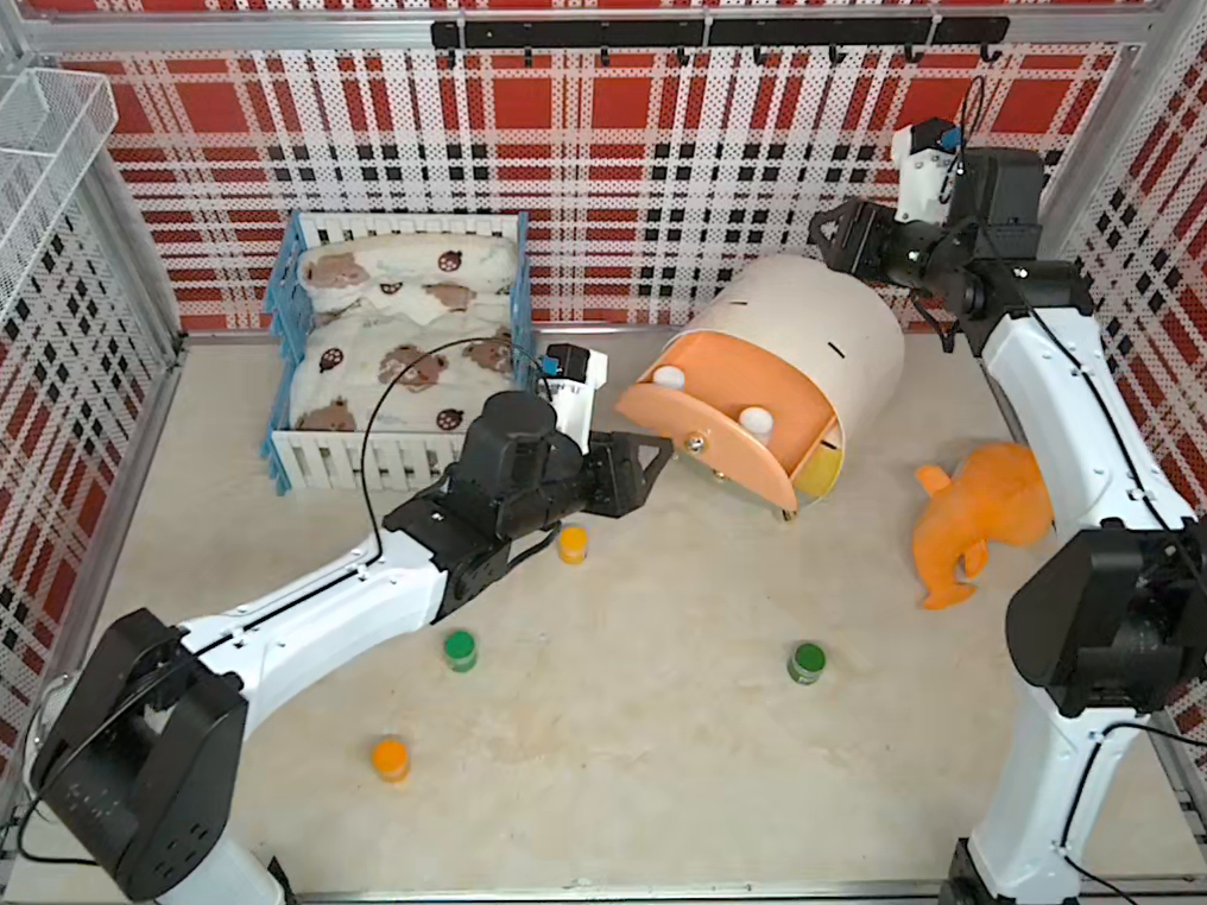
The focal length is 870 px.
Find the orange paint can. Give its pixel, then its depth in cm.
(389, 759), 83.4 cm
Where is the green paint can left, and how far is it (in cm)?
(460, 650), 90.1 cm
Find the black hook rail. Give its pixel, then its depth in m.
(678, 33), 0.898 m
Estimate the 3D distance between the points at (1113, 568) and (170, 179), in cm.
108.3
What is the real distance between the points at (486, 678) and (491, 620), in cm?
6.5
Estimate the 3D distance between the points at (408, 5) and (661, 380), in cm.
47.4
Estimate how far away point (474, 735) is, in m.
0.879
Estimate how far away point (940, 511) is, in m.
1.000
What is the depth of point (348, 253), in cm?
107.1
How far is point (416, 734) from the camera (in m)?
0.882
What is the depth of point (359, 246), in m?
1.069
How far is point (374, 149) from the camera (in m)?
1.071
